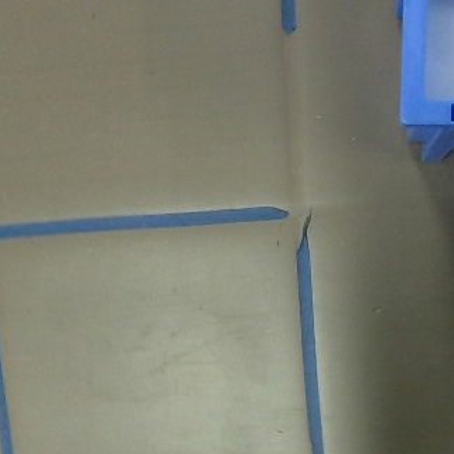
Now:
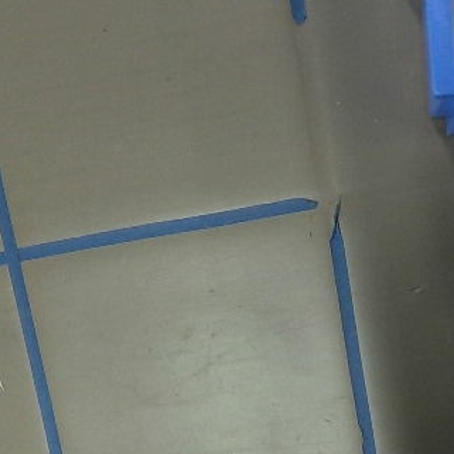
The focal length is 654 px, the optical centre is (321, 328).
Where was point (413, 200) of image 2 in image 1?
[383, 221]
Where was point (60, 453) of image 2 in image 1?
[7, 437]
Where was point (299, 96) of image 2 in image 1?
[280, 107]
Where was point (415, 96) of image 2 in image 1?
[394, 119]
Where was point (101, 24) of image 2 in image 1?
[90, 14]
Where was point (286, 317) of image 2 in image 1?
[247, 324]
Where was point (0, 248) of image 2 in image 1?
out of view
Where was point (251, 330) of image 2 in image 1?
[210, 333]
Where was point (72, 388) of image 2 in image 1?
[26, 373]
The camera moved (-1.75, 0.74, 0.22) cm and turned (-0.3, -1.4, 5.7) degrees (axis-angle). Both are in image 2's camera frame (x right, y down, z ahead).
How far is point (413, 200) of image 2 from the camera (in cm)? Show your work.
In image 1: (383, 221)
Lens distortion: small
With the camera's turn undone = (383, 221) rotated by (0.3, 1.4, -5.7) degrees = (388, 211)
Parallax in x = 388 - 413 = -25 px
Pixels from centre = 388 - 321 = 67 px
Depth = (focal length * move right - pixels from centre * move ahead) / parallax = (654 * (-1.75) - 67 * 0.22) / (-25) = (-1144.5 - 14.74) / (-25) = -1159.24 / (-25) = 46.4 cm
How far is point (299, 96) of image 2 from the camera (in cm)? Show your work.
In image 1: (280, 107)
Lens distortion: small
With the camera's turn undone = (280, 107) rotated by (0.3, 1.4, -5.7) degrees = (274, 108)
Parallax in x = 274 - 299 = -25 px
Pixels from centre = 274 - 321 = -47 px
Depth = (focal length * move right - pixels from centre * move ahead) / parallax = (654 * (-1.75) - (-47) * 0.22) / (-25) = (-1144.5 - (-10.34)) / (-25) = -1134.16 / (-25) = 45.4 cm
